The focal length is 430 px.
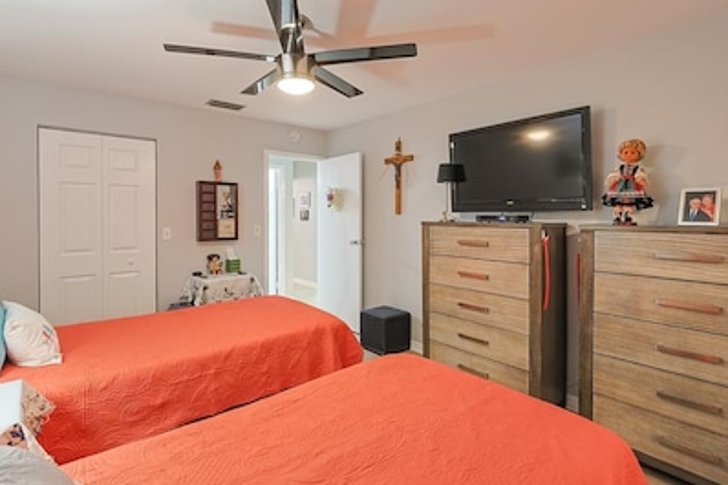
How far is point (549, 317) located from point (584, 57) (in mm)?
1795

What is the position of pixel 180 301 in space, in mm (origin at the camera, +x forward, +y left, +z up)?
(4114, 1817, -545)

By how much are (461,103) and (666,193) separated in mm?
1686

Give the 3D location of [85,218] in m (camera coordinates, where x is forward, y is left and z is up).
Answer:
(3.47, 2.42, 0.22)

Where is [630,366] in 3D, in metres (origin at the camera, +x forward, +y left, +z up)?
(2.47, -1.38, -0.63)

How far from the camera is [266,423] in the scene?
1569 mm

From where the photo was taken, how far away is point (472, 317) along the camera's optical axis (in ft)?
10.7

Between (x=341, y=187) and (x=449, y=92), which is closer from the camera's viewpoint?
(x=449, y=92)

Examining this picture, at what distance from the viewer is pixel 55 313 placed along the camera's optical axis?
341 cm

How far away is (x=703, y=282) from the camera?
2193 mm

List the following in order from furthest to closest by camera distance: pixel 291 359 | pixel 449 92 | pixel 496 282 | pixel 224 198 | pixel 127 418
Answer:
pixel 224 198, pixel 449 92, pixel 496 282, pixel 291 359, pixel 127 418

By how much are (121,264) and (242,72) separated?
208 centimetres

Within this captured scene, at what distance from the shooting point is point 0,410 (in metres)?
1.42

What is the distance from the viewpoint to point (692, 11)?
2341 mm

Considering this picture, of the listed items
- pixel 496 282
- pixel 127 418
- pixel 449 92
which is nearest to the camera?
pixel 127 418

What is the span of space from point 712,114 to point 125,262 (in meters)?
4.40

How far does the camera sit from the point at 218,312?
121 inches

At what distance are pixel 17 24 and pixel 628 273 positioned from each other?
12.0 feet

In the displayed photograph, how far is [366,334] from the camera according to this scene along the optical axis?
4345 mm

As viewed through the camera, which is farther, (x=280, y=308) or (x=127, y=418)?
(x=280, y=308)

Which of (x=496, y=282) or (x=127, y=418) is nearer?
(x=127, y=418)

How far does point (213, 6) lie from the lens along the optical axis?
198 cm

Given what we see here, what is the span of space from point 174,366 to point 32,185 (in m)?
2.30
